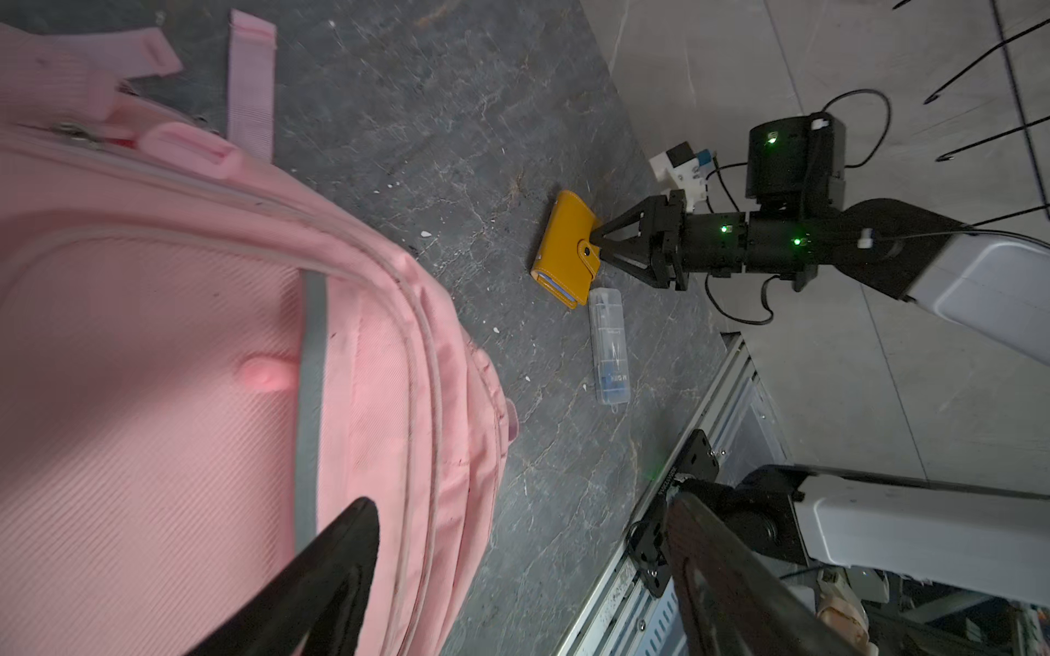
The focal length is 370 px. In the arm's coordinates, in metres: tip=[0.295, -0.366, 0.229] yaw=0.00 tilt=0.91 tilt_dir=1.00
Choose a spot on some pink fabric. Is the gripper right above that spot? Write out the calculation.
Pink fabric: pixel (170, 340)
Spot straight below the gripper: (383, 470)
Offset right in the image: about -0.090 m
Offset up in the image: about 0.052 m
Image right, in the arm's axes = (cos(yaw), sin(yaw)) = (cos(0.00), sin(0.00)) = (1.000, 0.000)
Image up, in the arm's axes = (-sin(yaw), cos(yaw)) = (0.000, 1.000)
Move = offset right * image right + offset up * image up = -0.090 * (1.000, 0.000) + 0.052 * (0.000, 1.000) = (-0.090, 0.052) m
Target = tip + move = (0.295, -0.366) + (-0.090, 0.052) = (0.205, -0.314) m
Length of the move = sqrt((-0.090)^2 + 0.052^2) = 0.104 m
Lined up (within 0.02 m)? 0.104 >= 0.02, so no
